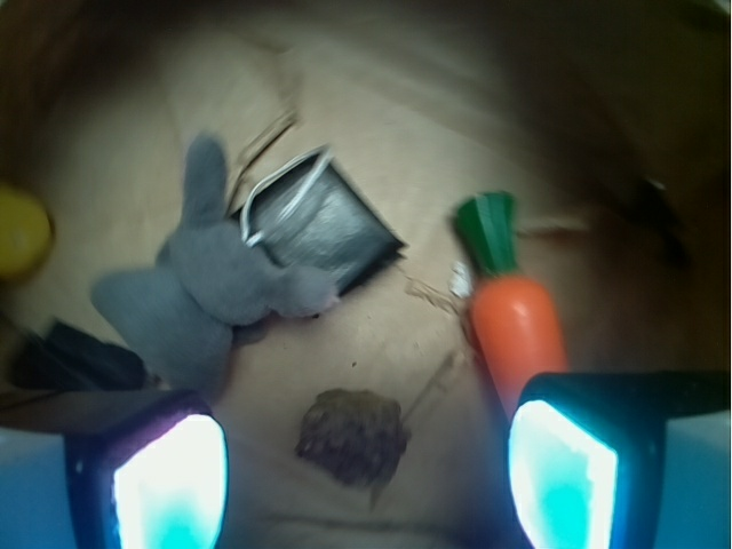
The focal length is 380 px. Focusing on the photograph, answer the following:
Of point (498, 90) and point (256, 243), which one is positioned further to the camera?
point (498, 90)

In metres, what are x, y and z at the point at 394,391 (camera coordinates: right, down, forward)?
(0.019, 0.045, 0.153)

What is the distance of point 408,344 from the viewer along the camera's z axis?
0.154 meters

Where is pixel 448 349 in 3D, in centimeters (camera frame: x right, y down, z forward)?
(4.1, 2.8, 15.4)

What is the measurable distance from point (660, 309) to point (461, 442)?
0.101m

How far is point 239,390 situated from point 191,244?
6.5cm

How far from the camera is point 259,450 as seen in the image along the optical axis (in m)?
0.146

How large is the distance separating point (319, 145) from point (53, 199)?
10.9 centimetres

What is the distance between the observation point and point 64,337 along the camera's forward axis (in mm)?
140

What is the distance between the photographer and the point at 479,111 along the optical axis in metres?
0.159

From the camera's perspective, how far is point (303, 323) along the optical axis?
0.150 metres

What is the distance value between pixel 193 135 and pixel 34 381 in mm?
116

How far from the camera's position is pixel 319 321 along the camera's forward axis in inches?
5.94

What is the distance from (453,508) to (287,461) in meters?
0.071

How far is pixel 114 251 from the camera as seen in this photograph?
0.144 metres

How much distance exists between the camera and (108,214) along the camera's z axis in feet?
0.475

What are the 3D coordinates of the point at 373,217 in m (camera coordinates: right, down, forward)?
(0.009, -0.022, 0.131)

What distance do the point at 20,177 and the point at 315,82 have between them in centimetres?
12.7

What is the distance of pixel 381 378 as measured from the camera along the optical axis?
152 millimetres
